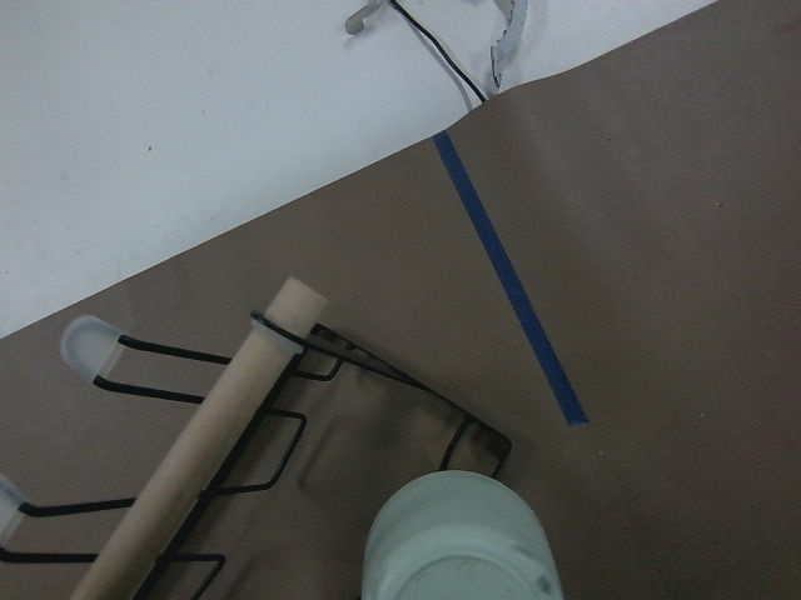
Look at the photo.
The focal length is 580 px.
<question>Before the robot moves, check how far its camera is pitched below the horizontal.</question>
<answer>71°</answer>
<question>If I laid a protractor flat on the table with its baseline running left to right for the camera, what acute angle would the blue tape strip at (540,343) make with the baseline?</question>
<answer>68°</answer>
